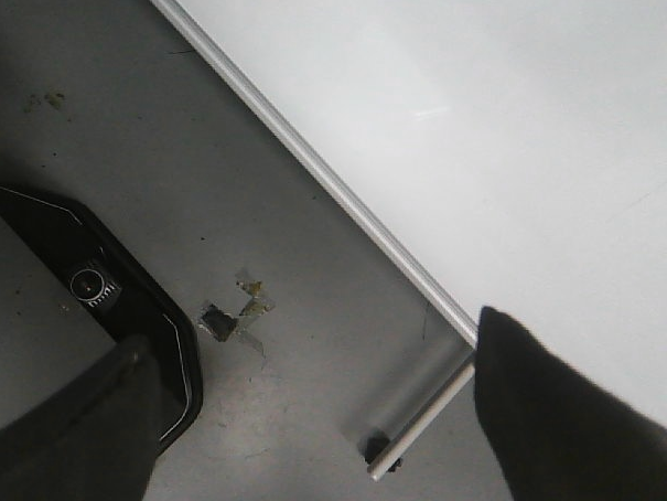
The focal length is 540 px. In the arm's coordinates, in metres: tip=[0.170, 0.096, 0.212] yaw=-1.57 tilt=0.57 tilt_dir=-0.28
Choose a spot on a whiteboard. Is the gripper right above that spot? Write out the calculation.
Whiteboard: pixel (480, 115)
Going straight down, the gripper lands at: (235, 333)
Gap right in the picture ≈ 0.125 m
Gap up in the picture ≈ 0.129 m
Picture right, in the arm's axes = (cos(yaw), sin(yaw)) = (cos(-1.57), sin(-1.57)) = (0.001, -1.000)
Picture up, in the arm's axes = (-sin(yaw), cos(yaw)) = (1.000, 0.001)
Move = gap right · picture right + gap up · picture up = 0.125 · (0.001, -1.000) + 0.129 · (1.000, 0.001) = (0.129, -0.125) m
New position = tip + move = (0.170, 0.096) + (0.129, -0.125) = (0.299, -0.029) m
Distance to move = √(0.129² + (-0.125)²) = 0.180 m
Lined up (within 0.02 m)? 0.180 ≥ 0.02, so no
